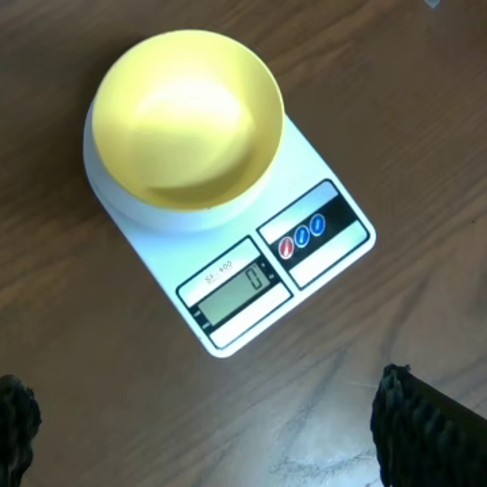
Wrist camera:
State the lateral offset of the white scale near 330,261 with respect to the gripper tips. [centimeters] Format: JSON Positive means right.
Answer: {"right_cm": 9.2}
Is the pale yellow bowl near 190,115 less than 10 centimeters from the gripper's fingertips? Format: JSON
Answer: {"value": false}
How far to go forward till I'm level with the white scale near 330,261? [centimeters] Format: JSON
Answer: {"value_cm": 21.2}
